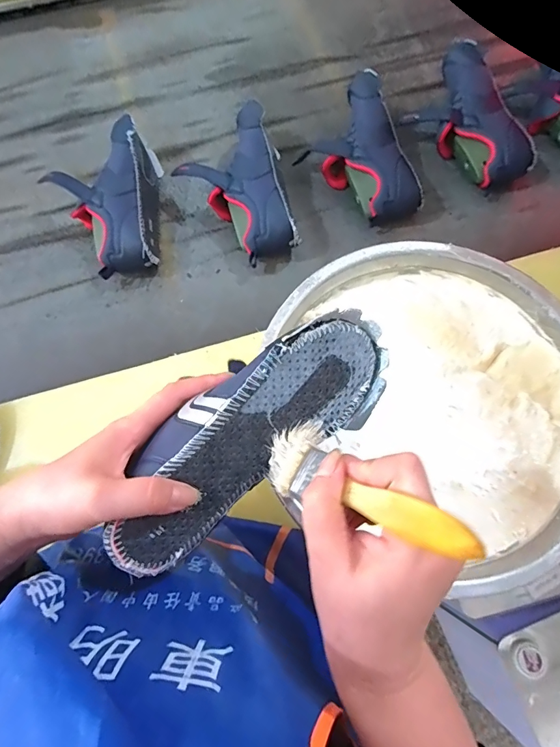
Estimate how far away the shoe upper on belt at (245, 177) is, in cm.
59.5
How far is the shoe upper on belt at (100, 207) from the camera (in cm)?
58.8
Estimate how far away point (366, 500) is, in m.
0.21
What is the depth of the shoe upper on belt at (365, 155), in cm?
61.0
